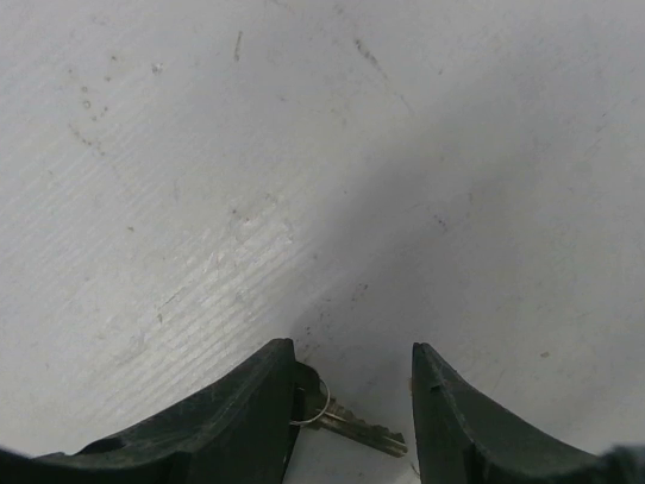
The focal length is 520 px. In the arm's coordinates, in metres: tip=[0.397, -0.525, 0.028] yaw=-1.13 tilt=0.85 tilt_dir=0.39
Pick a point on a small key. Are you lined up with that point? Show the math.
Small key: at (332, 416)
Going straight down, the gripper lands at: (351, 345)
Offset right in the image ~ -0.006 m
Offset up in the image ~ -0.023 m
Image right, in the arm's axes = (cos(yaw), sin(yaw)) = (cos(-1.13), sin(-1.13)) = (0.427, -0.904)
Image up, in the arm's axes = (-sin(yaw), cos(yaw)) = (0.904, 0.427)
Move = offset right * image right + offset up * image up = -0.006 * (0.427, -0.904) + (-0.023) * (0.904, 0.427) = (-0.023, -0.004) m
Goal = tip + move = (0.397, -0.525) + (-0.023, -0.004) = (0.374, -0.529) m
Length of the move = sqrt((-0.023)**2 + (-0.004)**2) = 0.023 m
Lined up (within 0.02 m)? 0.023 >= 0.02, so no
